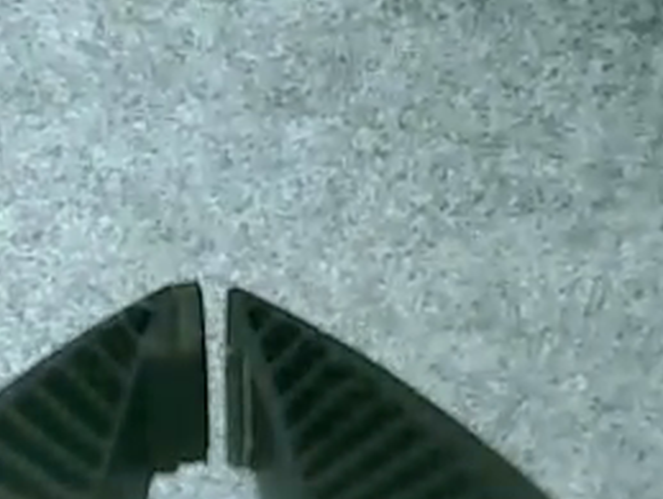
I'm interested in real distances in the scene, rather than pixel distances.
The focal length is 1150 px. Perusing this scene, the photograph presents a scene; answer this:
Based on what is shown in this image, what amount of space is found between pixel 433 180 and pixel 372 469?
131 millimetres

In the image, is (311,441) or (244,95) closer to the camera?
(311,441)

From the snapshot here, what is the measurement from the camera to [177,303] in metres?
0.13

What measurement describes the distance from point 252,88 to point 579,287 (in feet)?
0.25

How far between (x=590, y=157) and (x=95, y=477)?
150 millimetres

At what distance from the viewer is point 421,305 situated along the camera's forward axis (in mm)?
240

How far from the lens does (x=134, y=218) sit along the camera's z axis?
236 millimetres

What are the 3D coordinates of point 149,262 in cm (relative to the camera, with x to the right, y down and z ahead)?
(-3.8, 0.3, 23.9)

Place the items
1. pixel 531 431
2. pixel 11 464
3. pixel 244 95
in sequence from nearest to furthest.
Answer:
pixel 11 464 → pixel 244 95 → pixel 531 431

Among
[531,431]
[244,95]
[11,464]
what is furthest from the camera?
[531,431]

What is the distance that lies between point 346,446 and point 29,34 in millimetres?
143

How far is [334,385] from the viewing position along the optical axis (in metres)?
0.12

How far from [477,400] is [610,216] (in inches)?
1.88

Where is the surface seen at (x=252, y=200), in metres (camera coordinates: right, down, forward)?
(-0.016, -0.010, 0.234)

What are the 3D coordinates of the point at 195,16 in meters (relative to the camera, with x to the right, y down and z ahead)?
(-0.026, -0.045, 0.221)

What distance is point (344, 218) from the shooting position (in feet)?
0.77

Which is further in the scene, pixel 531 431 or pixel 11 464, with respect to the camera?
pixel 531 431

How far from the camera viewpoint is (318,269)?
0.24 m

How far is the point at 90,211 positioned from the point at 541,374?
98 millimetres

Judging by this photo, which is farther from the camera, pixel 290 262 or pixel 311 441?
pixel 290 262

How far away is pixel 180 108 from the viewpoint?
228 mm

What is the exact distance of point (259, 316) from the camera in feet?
0.43

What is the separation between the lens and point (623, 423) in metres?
0.25
